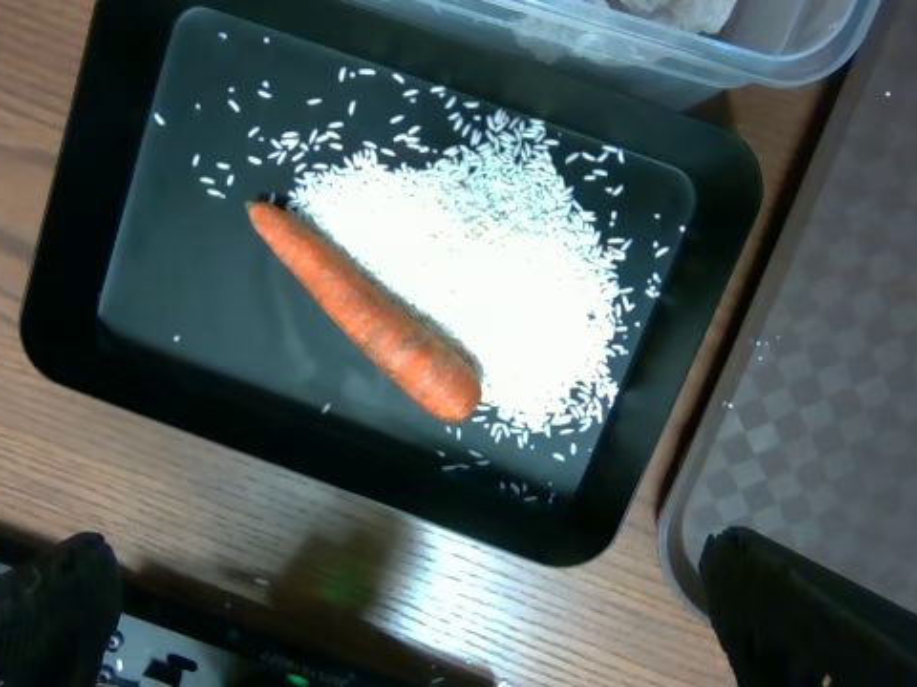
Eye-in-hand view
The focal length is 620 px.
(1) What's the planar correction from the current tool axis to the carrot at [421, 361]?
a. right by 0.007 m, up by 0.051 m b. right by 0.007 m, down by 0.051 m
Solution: b. right by 0.007 m, down by 0.051 m
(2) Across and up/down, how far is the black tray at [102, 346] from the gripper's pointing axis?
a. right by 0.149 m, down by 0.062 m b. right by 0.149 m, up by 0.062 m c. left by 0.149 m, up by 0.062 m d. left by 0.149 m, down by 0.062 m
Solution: d. left by 0.149 m, down by 0.062 m
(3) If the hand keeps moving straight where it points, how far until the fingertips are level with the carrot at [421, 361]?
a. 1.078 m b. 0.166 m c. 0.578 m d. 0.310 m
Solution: b. 0.166 m
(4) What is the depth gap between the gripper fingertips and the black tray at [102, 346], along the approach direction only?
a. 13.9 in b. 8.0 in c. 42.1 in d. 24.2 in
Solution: b. 8.0 in
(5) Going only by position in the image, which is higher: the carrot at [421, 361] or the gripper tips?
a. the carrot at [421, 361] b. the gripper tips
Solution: a. the carrot at [421, 361]
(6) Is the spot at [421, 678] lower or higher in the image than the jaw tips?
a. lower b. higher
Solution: a. lower
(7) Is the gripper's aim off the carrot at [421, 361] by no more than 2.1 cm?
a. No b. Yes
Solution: a. No
